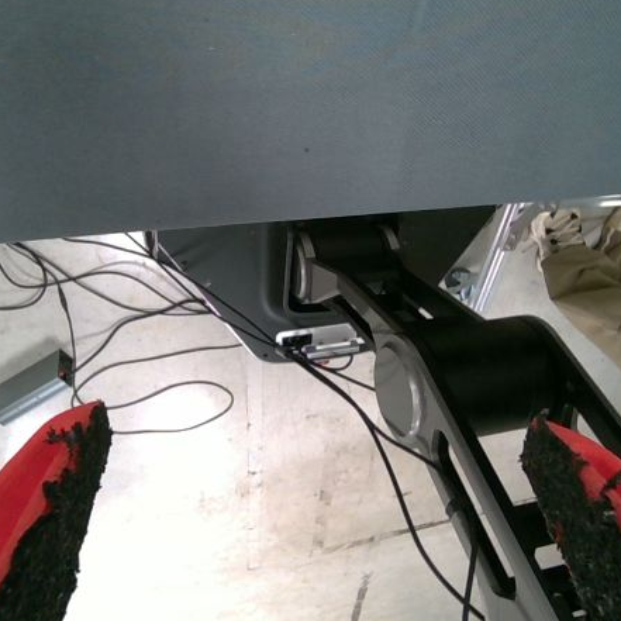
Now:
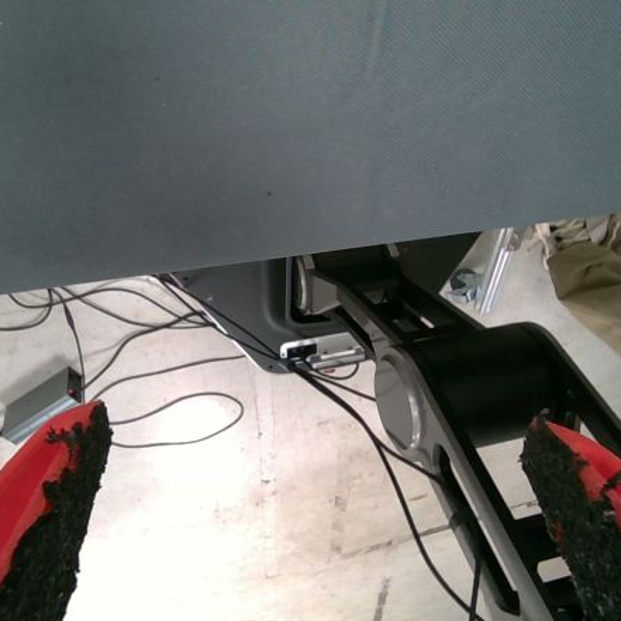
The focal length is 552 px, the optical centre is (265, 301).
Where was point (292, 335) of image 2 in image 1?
[288, 325]
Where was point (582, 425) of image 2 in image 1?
[580, 421]
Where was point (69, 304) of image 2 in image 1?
[64, 286]
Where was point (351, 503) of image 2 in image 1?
[336, 498]
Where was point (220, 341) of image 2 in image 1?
[213, 330]
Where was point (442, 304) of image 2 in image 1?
[442, 296]
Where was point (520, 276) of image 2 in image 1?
[513, 277]
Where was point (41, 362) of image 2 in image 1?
[32, 343]
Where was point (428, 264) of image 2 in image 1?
[428, 257]
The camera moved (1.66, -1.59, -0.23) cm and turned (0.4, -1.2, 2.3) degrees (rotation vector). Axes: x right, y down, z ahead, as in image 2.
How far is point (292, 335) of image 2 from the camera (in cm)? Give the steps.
Same point in image 1: (288, 325)
Lens distortion: small
Without the rotation = (288, 325) rotated by (-0.4, 1.2, -2.3) degrees = (301, 328)
Parallax in x = 301 − 292 = 9 px, too small to triangulate
Depth by eye ≈ 103.9 cm
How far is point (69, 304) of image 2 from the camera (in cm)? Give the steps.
Same point in image 1: (64, 286)
Lens distortion: small
Without the rotation = (64, 286) rotated by (-0.4, 1.2, -2.3) degrees = (77, 298)
Parallax in x = 77 − 69 = 8 px, too small to triangulate
Depth by eye ≈ 126.0 cm
